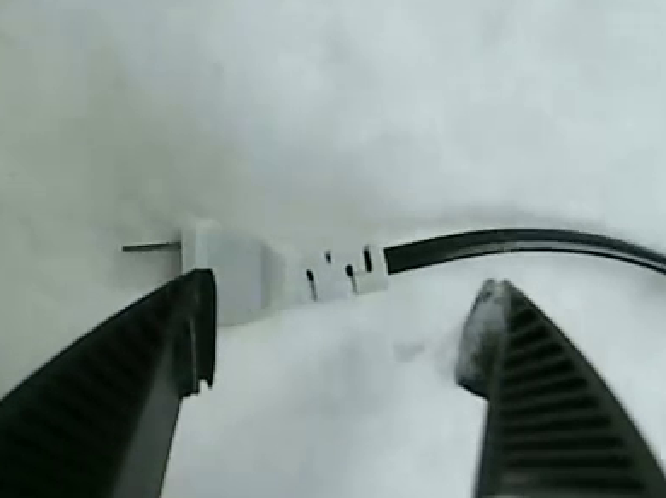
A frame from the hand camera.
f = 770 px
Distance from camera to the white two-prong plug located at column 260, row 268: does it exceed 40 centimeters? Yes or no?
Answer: No
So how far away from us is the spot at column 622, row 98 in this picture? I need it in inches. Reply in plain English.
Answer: From where the picture was taken, the spot at column 622, row 98 is about 5.6 inches away.
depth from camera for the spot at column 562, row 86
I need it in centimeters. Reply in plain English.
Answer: The camera sees the spot at column 562, row 86 at a depth of 14.3 centimeters.
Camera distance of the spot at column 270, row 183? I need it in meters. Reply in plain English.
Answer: From the lens, the spot at column 270, row 183 is about 0.152 meters away.
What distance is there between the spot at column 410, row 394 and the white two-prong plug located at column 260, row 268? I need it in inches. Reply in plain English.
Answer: From the spot at column 410, row 394 to the white two-prong plug located at column 260, row 268 it is 1.6 inches.
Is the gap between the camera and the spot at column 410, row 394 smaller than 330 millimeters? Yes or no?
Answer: Yes
